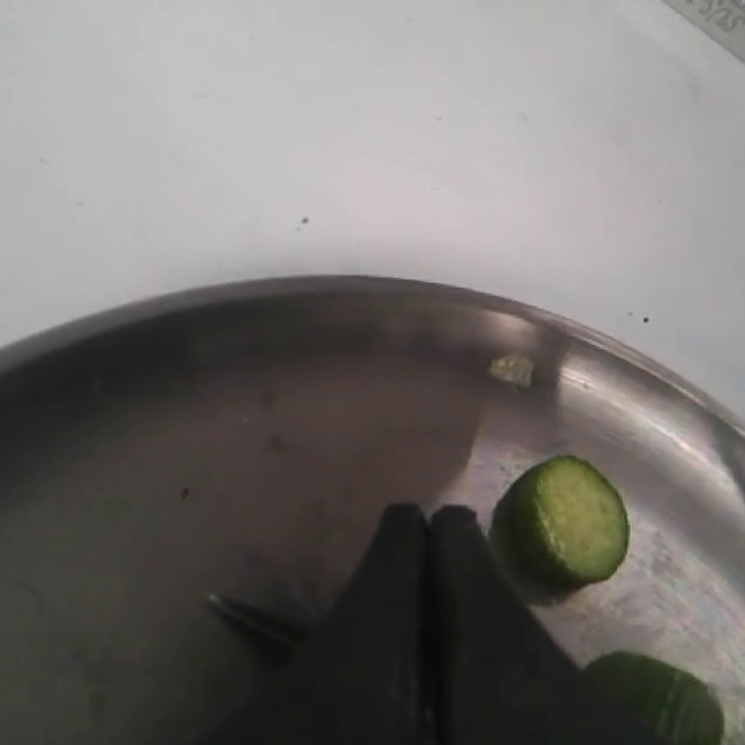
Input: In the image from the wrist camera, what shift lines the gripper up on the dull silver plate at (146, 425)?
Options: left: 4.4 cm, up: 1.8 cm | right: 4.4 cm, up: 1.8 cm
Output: left: 4.4 cm, up: 1.8 cm
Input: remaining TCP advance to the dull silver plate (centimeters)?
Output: 1.3 cm
